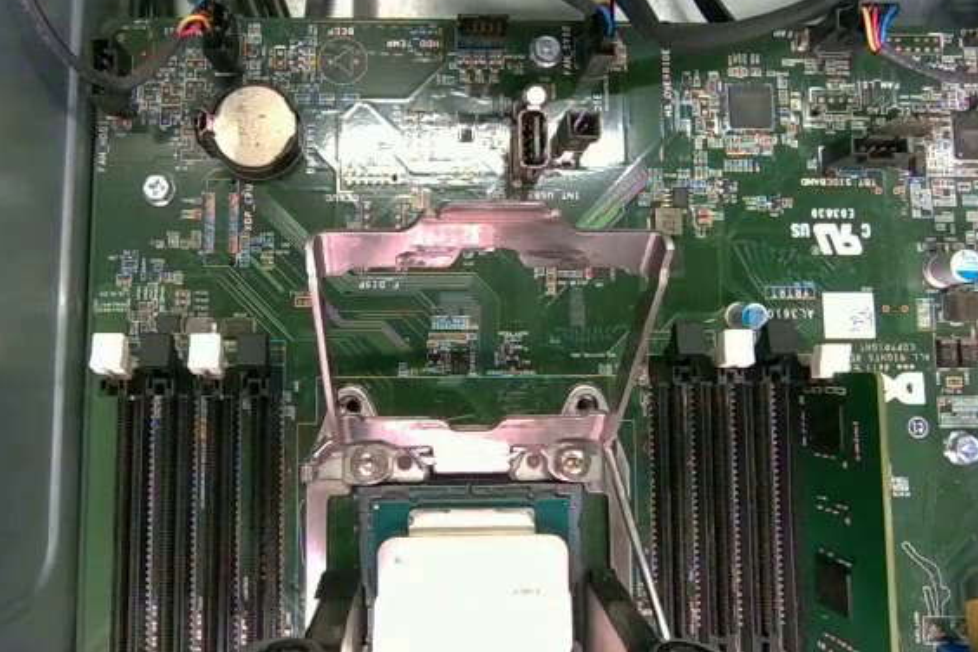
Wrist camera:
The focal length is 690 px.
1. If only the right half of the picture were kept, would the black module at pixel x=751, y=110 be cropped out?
no
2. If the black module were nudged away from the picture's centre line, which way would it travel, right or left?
right
